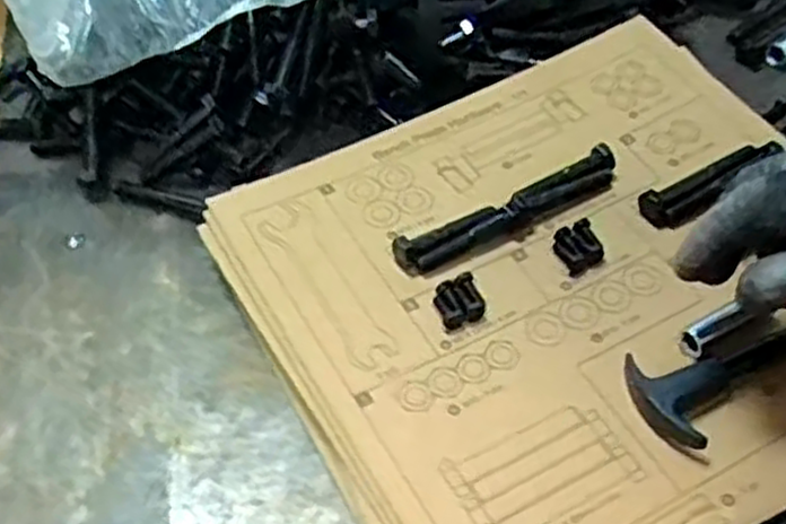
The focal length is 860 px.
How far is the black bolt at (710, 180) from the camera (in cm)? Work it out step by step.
Edges: (639, 212), (782, 147)
True size ≈ 8.4 cm
Apparent size = √((782 − 639)² + (212 − 147)²) = 157 px
Distance from the camera = focal length × true size ÷ apparent size = 860 × 8.4 ÷ 157 = 46.0 cm
